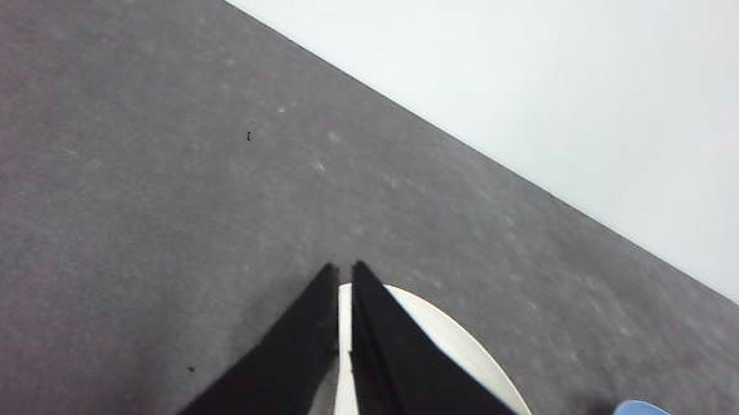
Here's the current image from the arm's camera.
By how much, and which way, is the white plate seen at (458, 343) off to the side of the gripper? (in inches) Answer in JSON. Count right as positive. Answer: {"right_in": 3.2}
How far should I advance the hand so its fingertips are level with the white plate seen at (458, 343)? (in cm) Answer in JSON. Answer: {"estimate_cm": 24.2}
